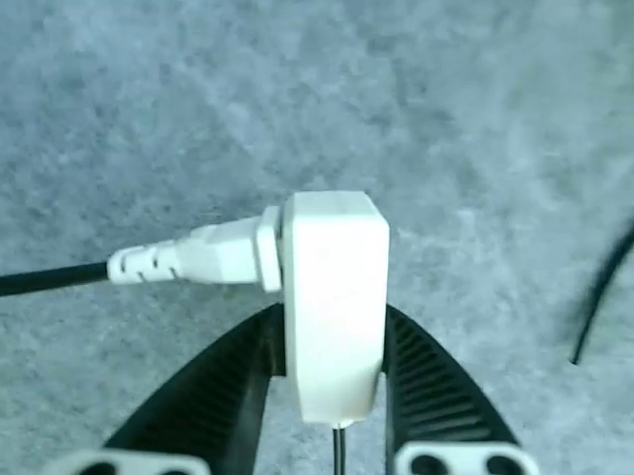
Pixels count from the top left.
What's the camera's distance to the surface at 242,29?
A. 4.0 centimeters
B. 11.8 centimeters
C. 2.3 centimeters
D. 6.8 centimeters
B
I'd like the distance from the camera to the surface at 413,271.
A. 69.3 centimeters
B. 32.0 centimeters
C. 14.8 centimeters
C
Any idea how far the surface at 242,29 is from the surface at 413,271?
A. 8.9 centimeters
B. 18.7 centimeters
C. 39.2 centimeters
A
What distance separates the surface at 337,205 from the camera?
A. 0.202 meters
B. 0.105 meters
B
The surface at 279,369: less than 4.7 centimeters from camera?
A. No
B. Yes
A
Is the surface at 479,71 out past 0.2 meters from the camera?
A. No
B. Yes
A
